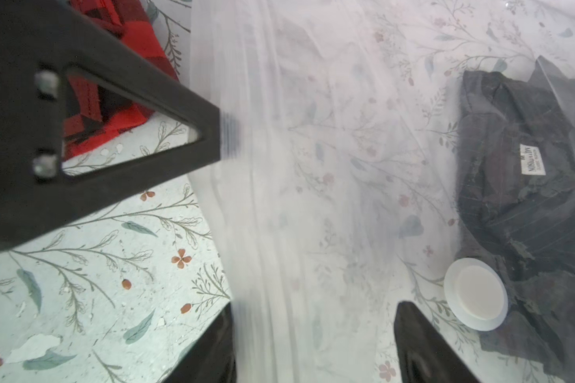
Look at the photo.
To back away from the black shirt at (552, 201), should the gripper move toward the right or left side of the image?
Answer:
Left
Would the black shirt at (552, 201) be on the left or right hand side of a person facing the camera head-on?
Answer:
Left
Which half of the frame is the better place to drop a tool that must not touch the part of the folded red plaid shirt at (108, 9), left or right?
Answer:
Right
